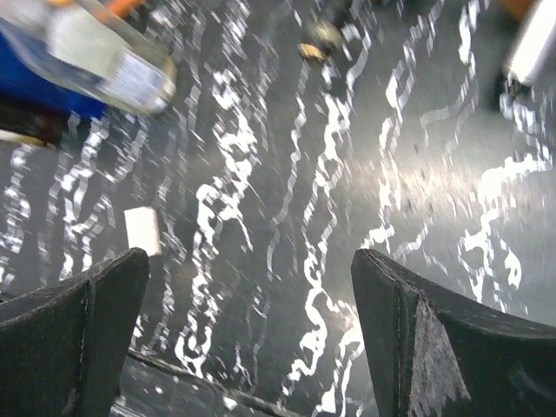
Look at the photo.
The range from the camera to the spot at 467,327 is 0.068 metres.
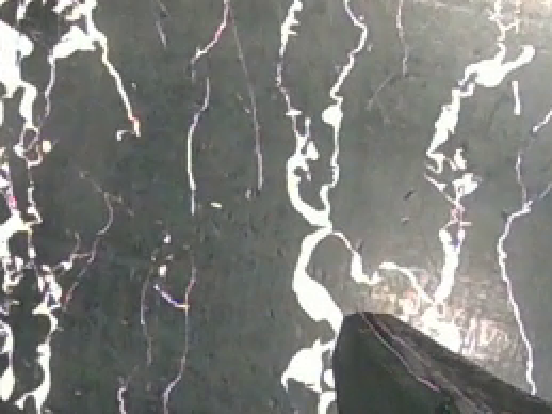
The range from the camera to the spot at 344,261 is 0.355 metres.
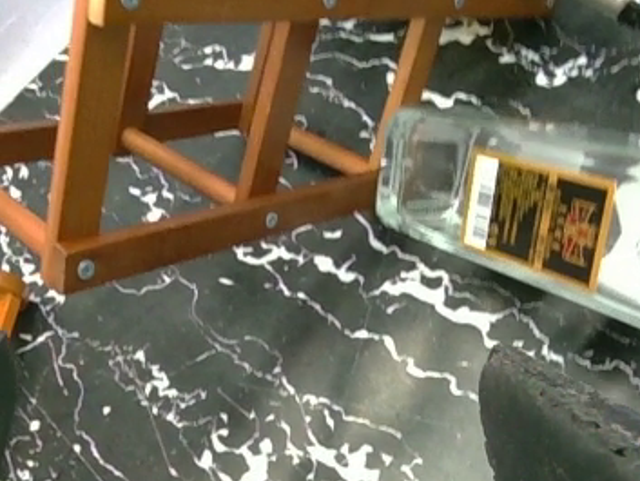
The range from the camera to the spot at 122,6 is 0.260 metres.
